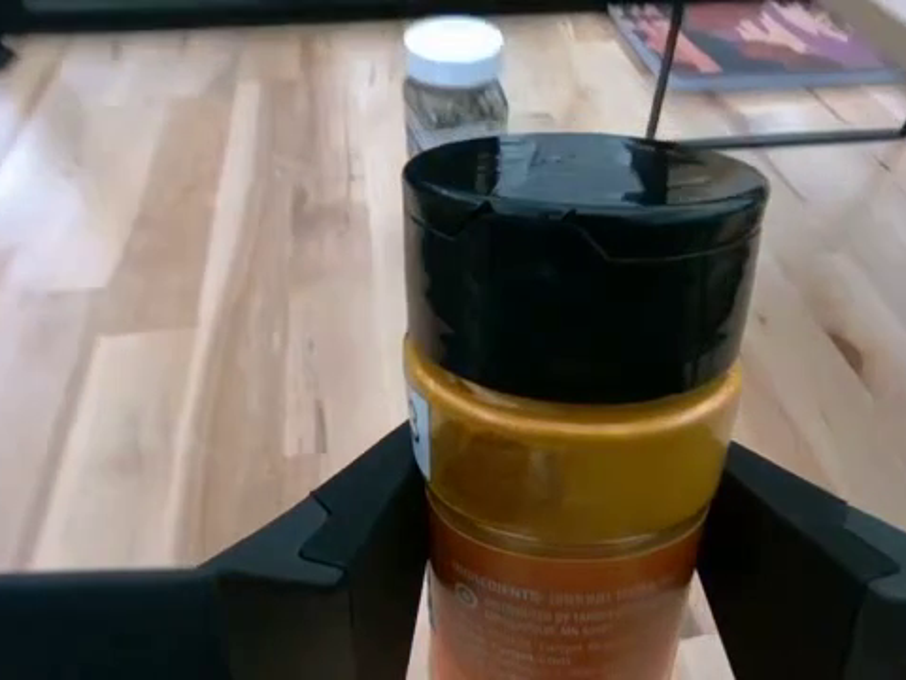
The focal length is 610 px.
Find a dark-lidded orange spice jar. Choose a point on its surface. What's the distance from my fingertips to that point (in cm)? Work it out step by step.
Where the fingertips would meet: at (561, 449), depth ≈ 10.9 cm
Dark-lidded orange spice jar: at (582, 235), depth ≈ 5.8 cm
Forward = object depth − fingertip depth = 5.8 − 10.9 = -5.1 cm
Right of the fingertips ≈ -0.3 cm
Down from the fingertips ≈ -2.9 cm
Straight-line distance = √(forward² + right² + down²) = √((-5.1)² + (-0.3)² + (-2.9)²) = 5.9 cm
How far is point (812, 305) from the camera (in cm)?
32.4
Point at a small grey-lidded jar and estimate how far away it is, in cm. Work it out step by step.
Position in the image: (455, 104)
Opposite edges: (404, 87), (498, 81)
Span in pixels = √((498 − 404)² + (87 − 81)²) = 94 px
Real span ≈ 4.2 cm
Depth = focal length × real span ÷ span in pixels = 610 × 4.2 ÷ 94 = 27.3 cm
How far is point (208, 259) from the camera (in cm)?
32.8
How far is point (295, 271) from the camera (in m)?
0.33
